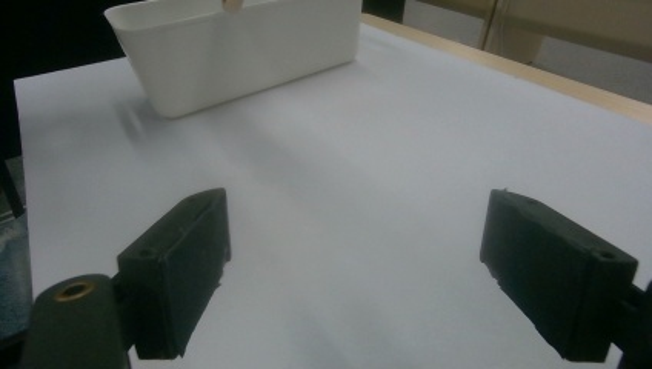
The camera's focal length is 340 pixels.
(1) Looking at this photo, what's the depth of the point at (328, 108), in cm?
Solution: It's 36.2cm away.
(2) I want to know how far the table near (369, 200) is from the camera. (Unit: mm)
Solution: I'd estimate 260mm.
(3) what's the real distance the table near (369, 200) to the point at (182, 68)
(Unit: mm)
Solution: It's about 227mm.
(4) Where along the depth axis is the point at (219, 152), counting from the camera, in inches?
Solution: 12.2in.
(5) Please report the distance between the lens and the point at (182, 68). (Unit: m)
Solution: Its depth is about 0.328m.
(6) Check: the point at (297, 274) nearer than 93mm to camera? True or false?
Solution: False.
